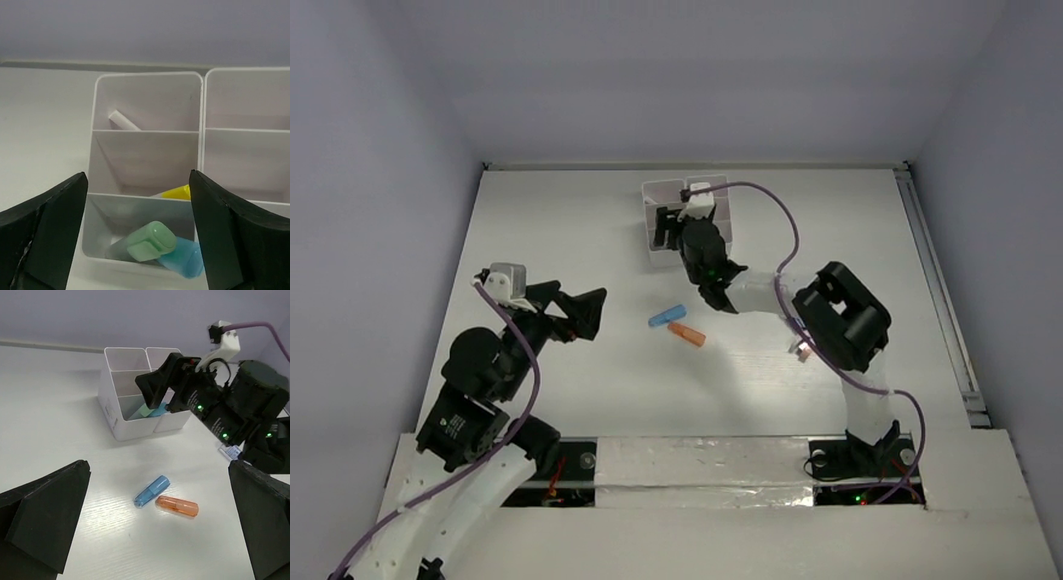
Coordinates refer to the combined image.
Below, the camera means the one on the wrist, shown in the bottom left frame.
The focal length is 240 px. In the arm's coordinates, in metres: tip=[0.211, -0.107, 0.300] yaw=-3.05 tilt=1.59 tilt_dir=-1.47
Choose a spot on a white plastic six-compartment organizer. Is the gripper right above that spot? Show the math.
White plastic six-compartment organizer: at (131, 424)
Where the gripper would land: (99, 566)
Gap right in the picture ~ 0.011 m
Gap up in the picture ~ 0.248 m
Picture right, in the arm's axes = (cos(yaw), sin(yaw)) = (cos(-3.05), sin(-3.05)) = (-0.996, -0.091)
Picture up, in the arm's axes = (-sin(yaw), cos(yaw)) = (0.091, -0.996)
Move = gap right * picture right + gap up * picture up = 0.011 * (-0.996, -0.091) + 0.248 * (0.091, -0.996) = (0.012, -0.248) m
Target = tip + move = (0.211, -0.107) + (0.012, -0.248) = (0.223, -0.355) m
Distance to move = sqrt(0.012**2 + (-0.248)**2) = 0.248 m
Lined up (within 0.02 m)? 0.248 >= 0.02, so no
